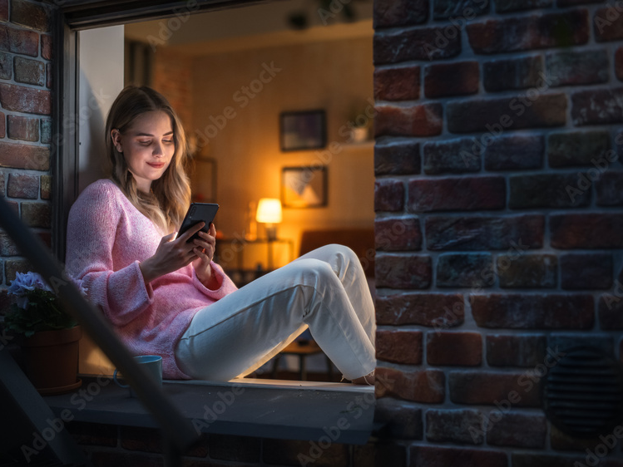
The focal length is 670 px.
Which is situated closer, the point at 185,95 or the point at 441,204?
the point at 441,204

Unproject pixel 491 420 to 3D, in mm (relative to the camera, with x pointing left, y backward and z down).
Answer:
(-372, -1408, 388)

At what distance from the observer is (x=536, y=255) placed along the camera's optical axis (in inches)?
54.7

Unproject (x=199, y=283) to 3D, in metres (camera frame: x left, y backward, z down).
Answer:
(0.38, -2.24, 0.17)

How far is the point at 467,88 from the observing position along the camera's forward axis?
1.43 meters

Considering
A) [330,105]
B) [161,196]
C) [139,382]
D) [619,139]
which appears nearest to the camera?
[139,382]

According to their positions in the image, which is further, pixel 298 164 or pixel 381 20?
pixel 298 164

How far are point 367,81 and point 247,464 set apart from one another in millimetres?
5690

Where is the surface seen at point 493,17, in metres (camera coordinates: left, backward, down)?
(-0.38, -1.41, -0.45)

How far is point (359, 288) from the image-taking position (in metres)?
2.14

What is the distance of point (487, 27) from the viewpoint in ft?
4.64

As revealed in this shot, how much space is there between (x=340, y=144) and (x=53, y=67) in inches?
196

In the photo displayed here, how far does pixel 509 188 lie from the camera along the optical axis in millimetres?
1405

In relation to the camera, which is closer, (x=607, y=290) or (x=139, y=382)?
(x=139, y=382)

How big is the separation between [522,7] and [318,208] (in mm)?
5668

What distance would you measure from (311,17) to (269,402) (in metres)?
5.32

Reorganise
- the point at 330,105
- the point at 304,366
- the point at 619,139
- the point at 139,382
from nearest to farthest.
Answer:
the point at 139,382
the point at 619,139
the point at 304,366
the point at 330,105

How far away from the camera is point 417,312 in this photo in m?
1.46

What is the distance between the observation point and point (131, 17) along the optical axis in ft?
6.63

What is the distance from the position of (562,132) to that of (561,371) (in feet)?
1.57

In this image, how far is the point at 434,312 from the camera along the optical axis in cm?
145

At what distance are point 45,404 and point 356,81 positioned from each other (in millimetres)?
5618

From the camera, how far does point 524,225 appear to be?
1.39 meters
